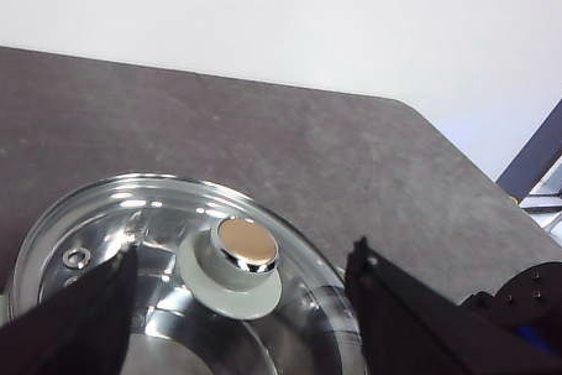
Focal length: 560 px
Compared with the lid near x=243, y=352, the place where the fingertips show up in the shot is higher.
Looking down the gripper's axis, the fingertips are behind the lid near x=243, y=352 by 26.8 cm.
